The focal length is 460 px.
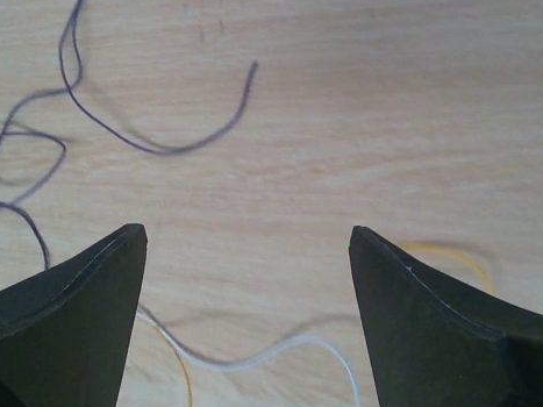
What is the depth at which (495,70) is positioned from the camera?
0.24 meters

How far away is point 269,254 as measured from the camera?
262 millimetres

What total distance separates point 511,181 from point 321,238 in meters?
0.10

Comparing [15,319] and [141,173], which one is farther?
[141,173]

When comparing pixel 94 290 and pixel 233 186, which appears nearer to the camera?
pixel 94 290

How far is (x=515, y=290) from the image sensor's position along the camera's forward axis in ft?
0.77

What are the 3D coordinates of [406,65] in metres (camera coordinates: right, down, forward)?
(0.074, -0.075, 0.248)

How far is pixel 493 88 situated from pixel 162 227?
0.20 m

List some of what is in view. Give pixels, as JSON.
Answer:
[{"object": "dark strand", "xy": [72, 51]}, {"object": "whitish strand", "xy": [270, 350]}]

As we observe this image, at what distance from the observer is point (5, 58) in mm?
300

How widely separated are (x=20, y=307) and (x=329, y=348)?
201mm

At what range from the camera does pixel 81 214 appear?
0.29 m

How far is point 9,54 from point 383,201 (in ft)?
0.86

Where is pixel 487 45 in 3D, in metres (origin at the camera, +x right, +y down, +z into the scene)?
(0.115, -0.084, 0.239)

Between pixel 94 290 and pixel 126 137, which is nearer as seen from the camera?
pixel 94 290

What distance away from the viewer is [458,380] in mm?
76

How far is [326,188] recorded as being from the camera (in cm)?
25.6

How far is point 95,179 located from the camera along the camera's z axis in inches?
11.21
